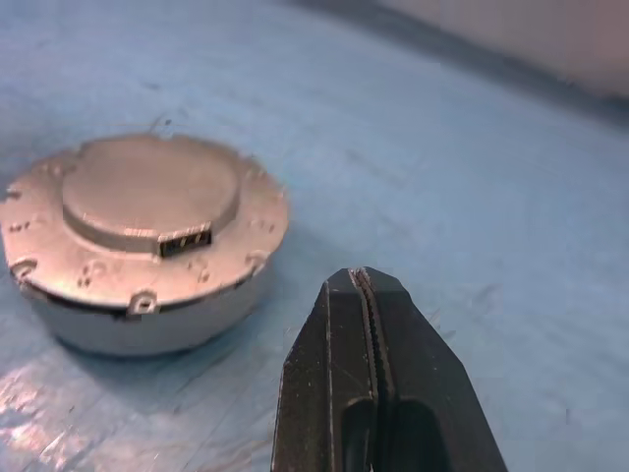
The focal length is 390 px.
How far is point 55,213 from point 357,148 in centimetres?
18.2

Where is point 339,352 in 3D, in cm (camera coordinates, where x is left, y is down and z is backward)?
(-0.5, 2.0, -6.7)

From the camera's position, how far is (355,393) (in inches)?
2.36

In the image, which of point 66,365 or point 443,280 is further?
point 443,280

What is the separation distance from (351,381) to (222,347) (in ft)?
0.298

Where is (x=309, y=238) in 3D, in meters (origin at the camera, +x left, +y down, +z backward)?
(0.001, 0.000, -0.190)

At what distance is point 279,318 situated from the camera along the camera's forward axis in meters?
0.154

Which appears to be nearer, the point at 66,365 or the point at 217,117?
the point at 66,365

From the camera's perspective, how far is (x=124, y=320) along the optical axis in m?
0.112

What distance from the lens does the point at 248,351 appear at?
0.143 metres

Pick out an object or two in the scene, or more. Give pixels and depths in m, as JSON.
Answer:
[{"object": "lid", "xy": [150, 195], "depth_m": 0.129}]

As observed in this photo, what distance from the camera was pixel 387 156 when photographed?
257 millimetres

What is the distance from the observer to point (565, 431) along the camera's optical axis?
14.3 cm

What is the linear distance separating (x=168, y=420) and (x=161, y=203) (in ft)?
0.229

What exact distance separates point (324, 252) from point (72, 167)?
0.358ft

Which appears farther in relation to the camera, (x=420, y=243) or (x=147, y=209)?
(x=420, y=243)

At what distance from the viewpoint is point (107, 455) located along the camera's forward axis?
113mm

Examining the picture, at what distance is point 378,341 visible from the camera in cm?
6.7
